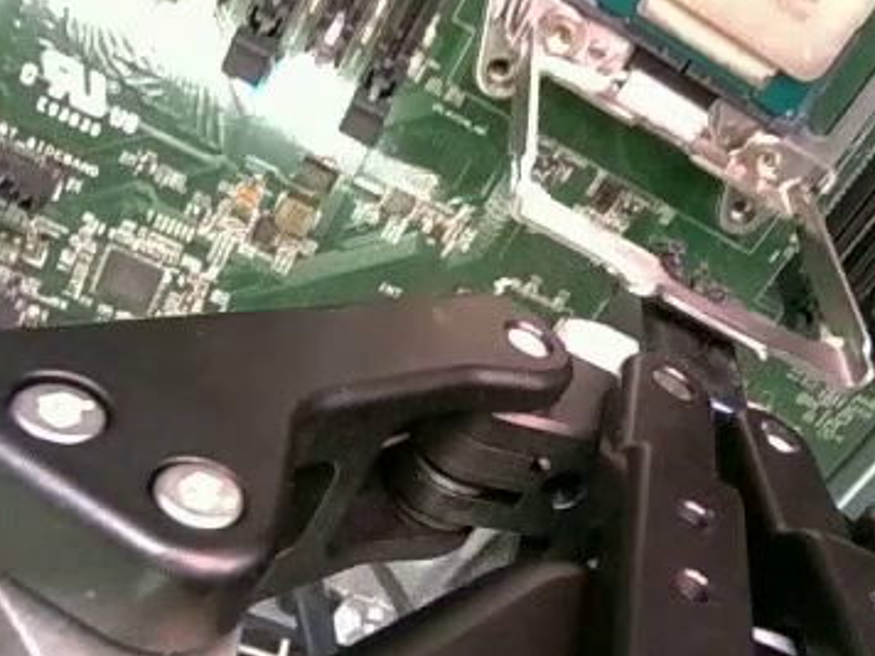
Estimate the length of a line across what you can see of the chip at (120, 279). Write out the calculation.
Actual size ≈ 1.2 cm
Endpoints: (99, 270), (155, 295)
Size in pixels = √((155 − 99)² + (295 − 270)²) = 61 px
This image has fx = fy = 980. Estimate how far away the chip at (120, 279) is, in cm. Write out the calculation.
Distance from the camera = focal length × actual size ÷ size in pixels = 980 × 1.2 ÷ 61 = 19.3 cm
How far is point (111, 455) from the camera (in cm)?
6.9
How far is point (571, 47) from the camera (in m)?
0.171
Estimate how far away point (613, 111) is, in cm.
18.1
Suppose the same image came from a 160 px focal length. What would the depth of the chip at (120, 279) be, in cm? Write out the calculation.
Distance from the camera = focal length × actual size ÷ size in pixels = 160 × 1.2 ÷ 61 = 3.1 cm
